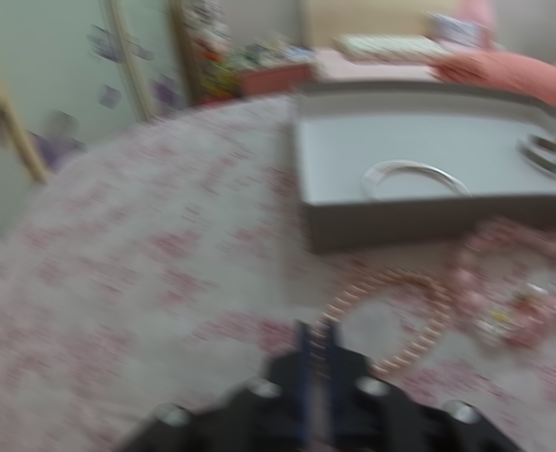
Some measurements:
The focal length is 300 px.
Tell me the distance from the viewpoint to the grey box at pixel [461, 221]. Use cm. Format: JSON {"value_cm": 13.8}
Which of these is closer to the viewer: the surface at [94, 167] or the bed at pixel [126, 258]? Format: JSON {"value": "bed at pixel [126, 258]"}
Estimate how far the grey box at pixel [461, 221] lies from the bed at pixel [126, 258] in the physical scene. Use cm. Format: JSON {"value_cm": 21.7}
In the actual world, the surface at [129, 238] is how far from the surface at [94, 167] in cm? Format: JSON {"value_cm": 20.7}
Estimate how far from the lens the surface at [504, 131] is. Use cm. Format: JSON {"value_cm": 23.7}
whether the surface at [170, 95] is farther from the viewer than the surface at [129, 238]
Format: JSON {"value": true}
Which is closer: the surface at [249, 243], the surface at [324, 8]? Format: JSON {"value": "surface at [249, 243]"}
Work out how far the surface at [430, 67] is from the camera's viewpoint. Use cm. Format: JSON {"value_cm": 140.0}
